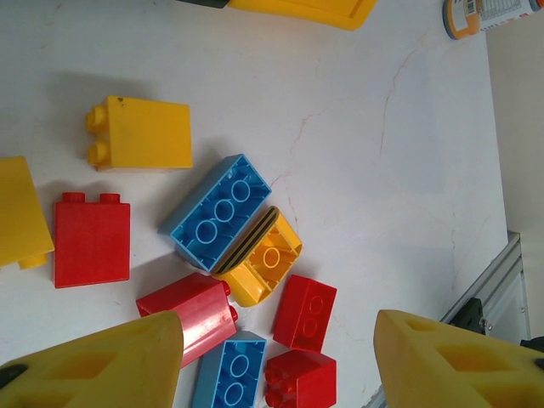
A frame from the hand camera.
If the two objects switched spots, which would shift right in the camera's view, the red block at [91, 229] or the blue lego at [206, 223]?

The red block.

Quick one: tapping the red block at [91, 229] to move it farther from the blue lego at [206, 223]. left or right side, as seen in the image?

Right.

